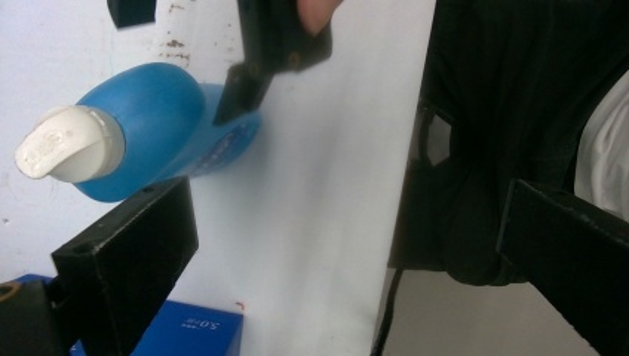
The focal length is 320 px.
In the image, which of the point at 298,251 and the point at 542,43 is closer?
the point at 298,251

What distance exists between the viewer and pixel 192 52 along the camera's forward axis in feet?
1.02

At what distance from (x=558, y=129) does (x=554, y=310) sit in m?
0.93

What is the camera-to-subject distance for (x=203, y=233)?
33.5 cm

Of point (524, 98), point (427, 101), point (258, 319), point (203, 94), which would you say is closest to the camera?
point (203, 94)

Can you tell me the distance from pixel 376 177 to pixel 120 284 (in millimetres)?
274

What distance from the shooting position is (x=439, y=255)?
0.45 meters

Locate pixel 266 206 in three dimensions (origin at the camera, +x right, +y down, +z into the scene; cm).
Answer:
(-4.9, 2.9, 32.8)

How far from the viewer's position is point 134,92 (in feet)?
0.51

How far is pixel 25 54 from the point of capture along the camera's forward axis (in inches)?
12.52

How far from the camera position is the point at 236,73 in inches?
5.71

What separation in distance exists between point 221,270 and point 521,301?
104.9cm

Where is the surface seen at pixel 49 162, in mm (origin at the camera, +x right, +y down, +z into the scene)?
(-106, -6, 128)

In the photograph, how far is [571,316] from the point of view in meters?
0.07

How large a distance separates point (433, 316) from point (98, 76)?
1072mm

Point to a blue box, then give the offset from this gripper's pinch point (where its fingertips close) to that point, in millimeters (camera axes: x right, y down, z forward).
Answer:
[192, 334], offset (-126, 141, 190)

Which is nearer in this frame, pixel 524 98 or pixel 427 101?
pixel 524 98

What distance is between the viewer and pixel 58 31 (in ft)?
1.03
